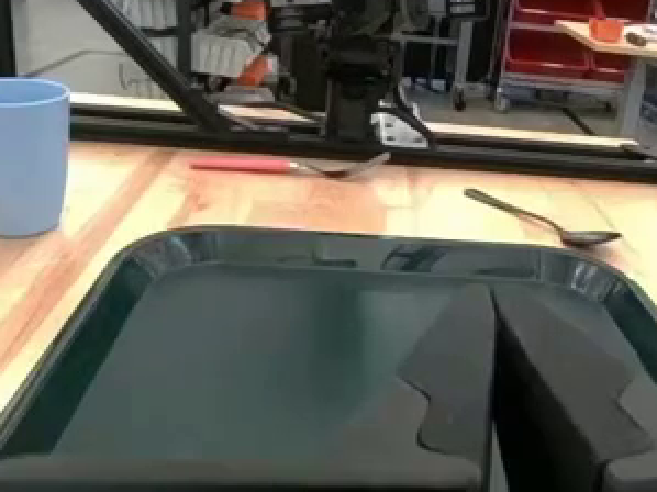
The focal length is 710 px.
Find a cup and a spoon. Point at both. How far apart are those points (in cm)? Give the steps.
Cup: at (9, 113), depth ~ 46.3 cm
Spoon: at (581, 233), depth ~ 59.7 cm
Difference across the image ~ 41.4 cm
Depth difference = 59.7 - 46.3 = 13.4 cm
Straight-line distance = sqrt(difference across the image**2 + depth difference**2) = sqrt(41.4**2 + 13.4**2) = 43.5 cm
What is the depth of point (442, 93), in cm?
417.0
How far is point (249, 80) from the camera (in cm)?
331.7
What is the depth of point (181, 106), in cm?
71.9
